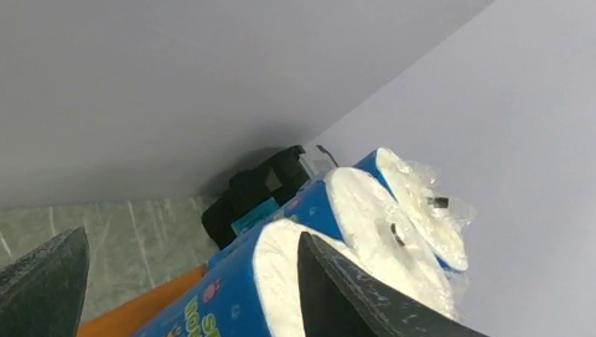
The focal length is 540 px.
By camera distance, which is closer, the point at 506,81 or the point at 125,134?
the point at 125,134

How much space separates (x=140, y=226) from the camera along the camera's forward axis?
778 millimetres

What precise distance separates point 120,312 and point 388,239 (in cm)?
15.0

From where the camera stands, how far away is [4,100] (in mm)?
440

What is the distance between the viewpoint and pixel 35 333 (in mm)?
98

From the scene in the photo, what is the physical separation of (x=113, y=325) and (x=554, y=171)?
0.81 meters

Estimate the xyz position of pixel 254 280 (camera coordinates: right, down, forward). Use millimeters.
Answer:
(-15, 38, 181)

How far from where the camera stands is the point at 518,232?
913 mm

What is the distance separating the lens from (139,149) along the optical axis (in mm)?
671

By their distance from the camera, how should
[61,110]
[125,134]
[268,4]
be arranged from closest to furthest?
[61,110] < [268,4] < [125,134]

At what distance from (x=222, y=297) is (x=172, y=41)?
15.10 inches

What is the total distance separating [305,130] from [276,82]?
0.25 meters

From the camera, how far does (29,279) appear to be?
9.6 cm

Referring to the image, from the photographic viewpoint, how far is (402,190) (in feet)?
1.30

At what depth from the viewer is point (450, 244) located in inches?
15.87

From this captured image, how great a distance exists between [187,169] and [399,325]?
2.477 feet

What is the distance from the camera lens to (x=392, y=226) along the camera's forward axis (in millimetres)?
325

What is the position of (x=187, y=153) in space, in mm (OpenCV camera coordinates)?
(-162, -23, 768)

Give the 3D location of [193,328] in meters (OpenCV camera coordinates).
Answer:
(-0.038, 0.059, 0.192)

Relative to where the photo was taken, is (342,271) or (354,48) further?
(354,48)

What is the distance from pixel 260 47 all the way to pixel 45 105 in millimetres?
258

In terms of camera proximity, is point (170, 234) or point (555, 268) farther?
point (555, 268)

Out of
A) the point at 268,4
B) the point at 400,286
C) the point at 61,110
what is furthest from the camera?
the point at 268,4
